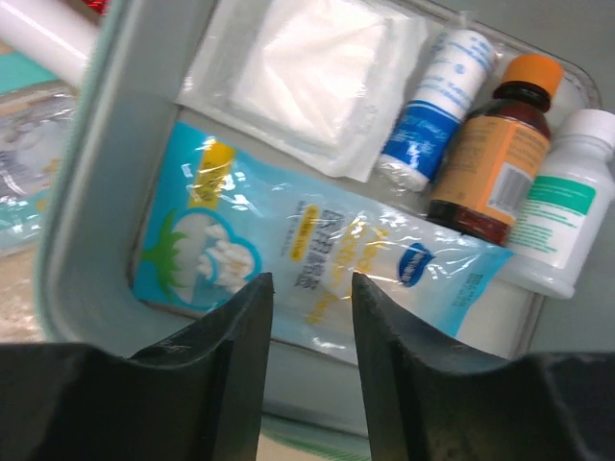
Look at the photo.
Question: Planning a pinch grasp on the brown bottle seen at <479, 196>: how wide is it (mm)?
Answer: Something like 42 mm.

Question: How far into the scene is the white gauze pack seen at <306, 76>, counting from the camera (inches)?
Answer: The camera is 7 in from the white gauze pack seen at <306, 76>.

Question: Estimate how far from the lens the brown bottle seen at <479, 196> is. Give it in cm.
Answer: Maybe 18 cm.

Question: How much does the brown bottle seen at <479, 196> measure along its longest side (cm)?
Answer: Around 10 cm, longest side.

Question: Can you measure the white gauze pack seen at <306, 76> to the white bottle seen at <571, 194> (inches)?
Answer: ~6 in

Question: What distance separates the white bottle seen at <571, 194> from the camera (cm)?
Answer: The camera is 19 cm from the white bottle seen at <571, 194>.

